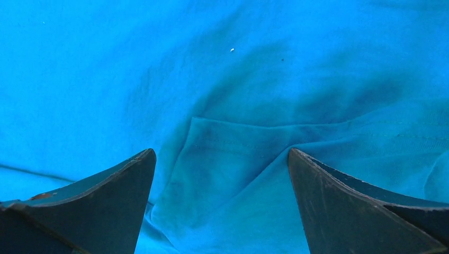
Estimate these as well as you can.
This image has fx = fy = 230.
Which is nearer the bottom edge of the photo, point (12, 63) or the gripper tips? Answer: the gripper tips
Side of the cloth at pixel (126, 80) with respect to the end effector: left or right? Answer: left
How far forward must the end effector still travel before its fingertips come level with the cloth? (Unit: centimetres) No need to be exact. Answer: 5 centimetres
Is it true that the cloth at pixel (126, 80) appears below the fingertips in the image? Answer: no
